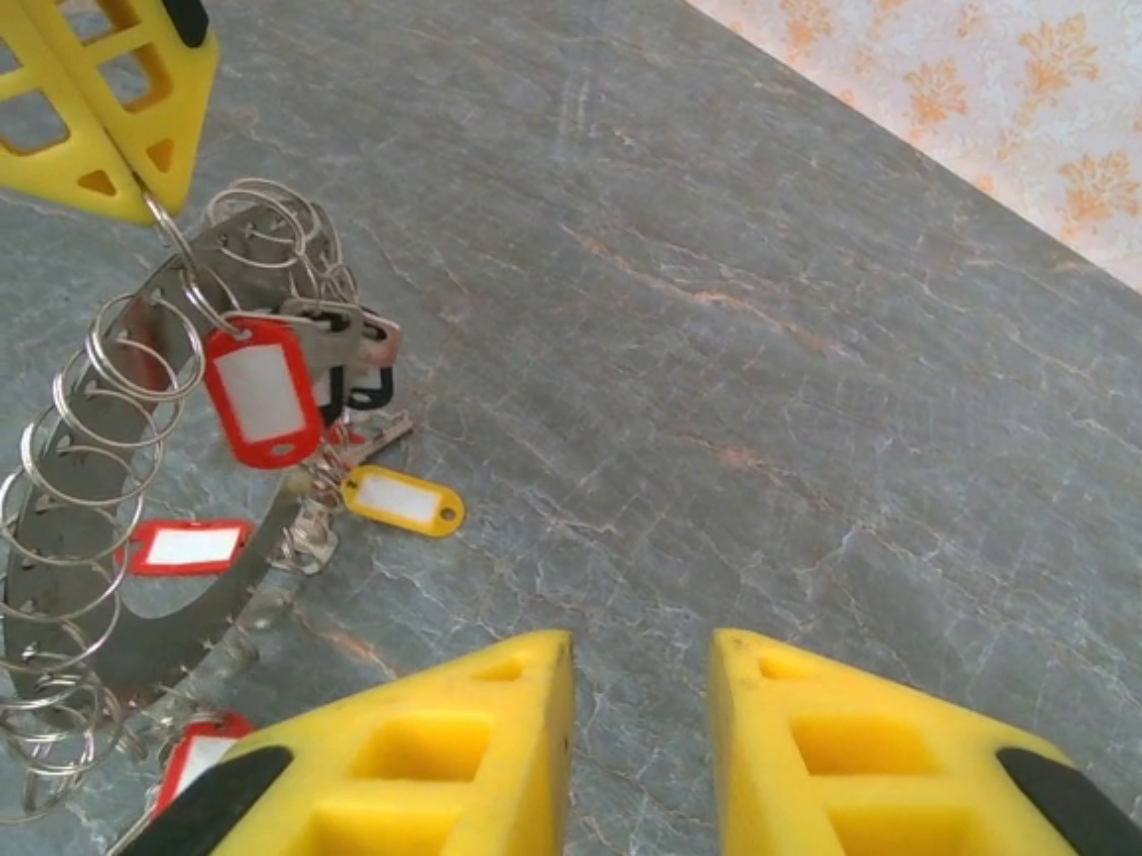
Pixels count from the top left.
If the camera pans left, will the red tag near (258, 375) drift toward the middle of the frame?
yes
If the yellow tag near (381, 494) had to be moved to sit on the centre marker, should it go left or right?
right
